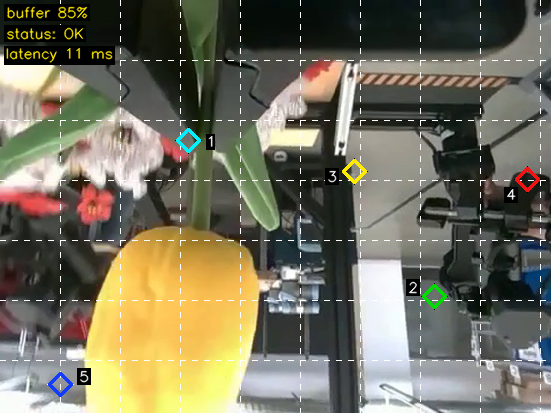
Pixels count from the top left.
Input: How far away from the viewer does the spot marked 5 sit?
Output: 440 cm.
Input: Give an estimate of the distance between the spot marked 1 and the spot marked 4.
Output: 56 cm.
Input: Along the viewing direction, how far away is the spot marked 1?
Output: 9 cm.
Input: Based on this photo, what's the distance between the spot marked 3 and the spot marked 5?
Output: 437 cm.
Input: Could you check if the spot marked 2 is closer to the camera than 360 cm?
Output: No.
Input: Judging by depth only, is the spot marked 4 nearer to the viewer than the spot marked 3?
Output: Yes.
